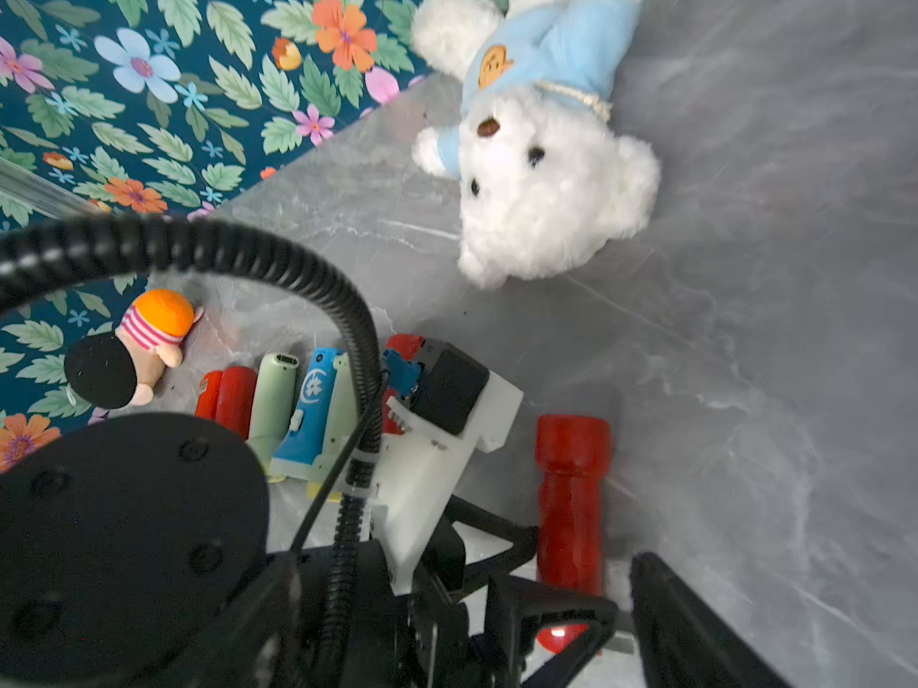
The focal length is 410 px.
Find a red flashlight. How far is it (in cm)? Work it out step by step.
Pixel: (572, 437)
Opposite edges: (539, 502), (601, 506)
Size in pixels = sqrt((601 - 539)^2 + (506 - 502)^2) = 62 px
Physical size: about 3.4 cm
Distance from the camera = focal length * physical size / size in pixels = 410 * 3.4 / 62 = 22.5 cm
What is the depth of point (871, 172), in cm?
24.0
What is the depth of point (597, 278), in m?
0.305
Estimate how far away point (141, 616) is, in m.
0.081
